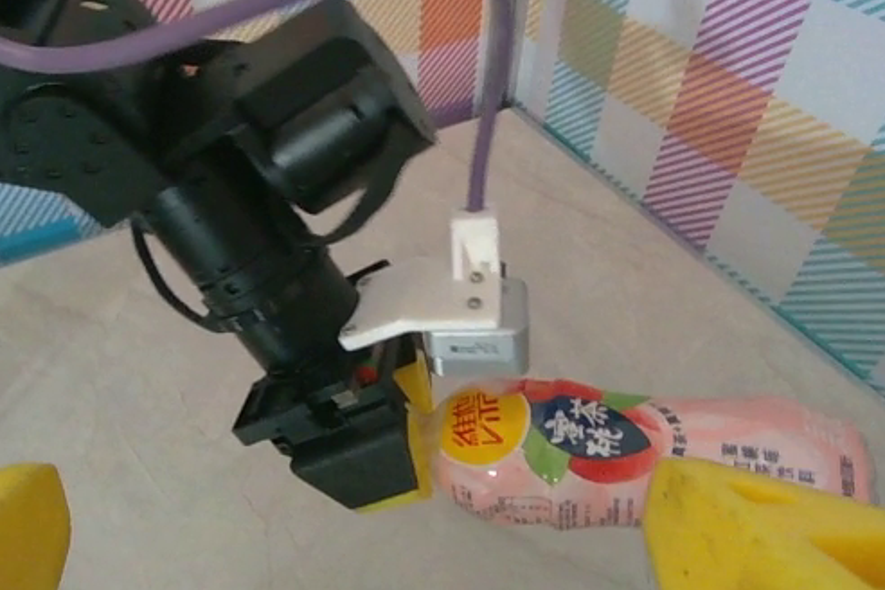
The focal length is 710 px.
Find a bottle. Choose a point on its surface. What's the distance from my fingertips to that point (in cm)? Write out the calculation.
Where the fingertips would meet: pixel (355, 499), depth ≈ 9.3 cm
Bottle: pixel (562, 454), depth ≈ 29.9 cm
Forward = object depth - fingertip depth = 29.9 - 9.3 = 20.6 cm
Right of the fingertips ≈ 9.1 cm
Down from the fingertips ≈ 5.9 cm
Total distance = sqrt(forward^2 + right^2 + down^2) = sqrt(20.6^2 + 9.1^2 + 5.9^2) = 23.3 cm
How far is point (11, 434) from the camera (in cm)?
55.8
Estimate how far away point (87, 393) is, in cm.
58.5
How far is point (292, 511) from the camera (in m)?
0.504
